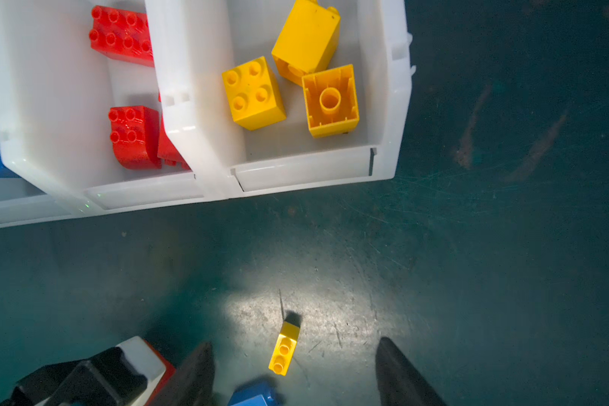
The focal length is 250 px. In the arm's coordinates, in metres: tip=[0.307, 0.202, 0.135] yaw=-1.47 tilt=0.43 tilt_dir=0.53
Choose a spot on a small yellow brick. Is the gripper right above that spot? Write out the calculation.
Small yellow brick: pixel (284, 352)
Spot straight below the gripper: (313, 264)
Offset right in the picture ≈ -0.022 m
Offset up in the picture ≈ -0.064 m
Picture right, in the arm's axes = (cos(yaw), sin(yaw)) = (cos(-1.47), sin(-1.47)) = (0.101, -0.995)
Picture up, in the arm's axes = (-sin(yaw), cos(yaw)) = (0.995, 0.101)
Move = offset right · picture right + offset up · picture up = -0.022 · (0.101, -0.995) + (-0.064) · (0.995, 0.101) = (-0.066, 0.015) m
Target = tip + move = (0.307, 0.202) + (-0.066, 0.015) = (0.241, 0.217) m
Distance to move = √((-0.066)² + 0.015²) = 0.068 m
Lined up (within 0.02 m)? 0.068 ≥ 0.02, so no
